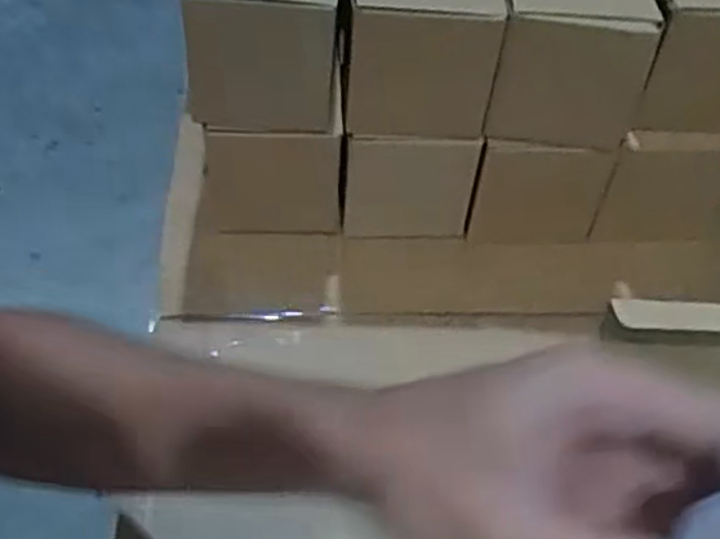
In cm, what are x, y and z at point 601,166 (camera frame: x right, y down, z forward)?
(17.0, -7.2, 58.2)

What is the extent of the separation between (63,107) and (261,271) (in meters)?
1.42

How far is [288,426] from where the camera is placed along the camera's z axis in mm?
283

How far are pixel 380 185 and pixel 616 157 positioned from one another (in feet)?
0.54

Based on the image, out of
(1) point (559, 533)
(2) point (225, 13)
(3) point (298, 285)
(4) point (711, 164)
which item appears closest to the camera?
(1) point (559, 533)

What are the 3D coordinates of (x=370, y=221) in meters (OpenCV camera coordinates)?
(0.008, -0.036, 0.610)

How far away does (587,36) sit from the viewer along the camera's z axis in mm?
499

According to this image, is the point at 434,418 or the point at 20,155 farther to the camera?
the point at 20,155

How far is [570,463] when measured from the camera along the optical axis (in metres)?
0.27

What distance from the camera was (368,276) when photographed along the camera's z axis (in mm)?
650

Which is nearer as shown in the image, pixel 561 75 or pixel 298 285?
pixel 561 75

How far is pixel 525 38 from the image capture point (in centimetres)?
49.8

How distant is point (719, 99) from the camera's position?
559 millimetres

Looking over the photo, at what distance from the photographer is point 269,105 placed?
52.3 centimetres

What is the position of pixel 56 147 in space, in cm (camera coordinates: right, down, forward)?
(-65.2, -26.2, 178.3)

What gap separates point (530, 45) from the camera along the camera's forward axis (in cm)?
50.5

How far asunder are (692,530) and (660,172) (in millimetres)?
411

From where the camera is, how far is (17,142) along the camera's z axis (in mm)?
1809

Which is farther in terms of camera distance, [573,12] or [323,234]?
[323,234]

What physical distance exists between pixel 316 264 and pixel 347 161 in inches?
4.07

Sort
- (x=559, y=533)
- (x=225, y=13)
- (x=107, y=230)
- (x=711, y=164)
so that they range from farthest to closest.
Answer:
(x=107, y=230)
(x=711, y=164)
(x=225, y=13)
(x=559, y=533)

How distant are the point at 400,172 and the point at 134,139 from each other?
1.34 meters

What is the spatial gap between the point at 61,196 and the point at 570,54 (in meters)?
1.41
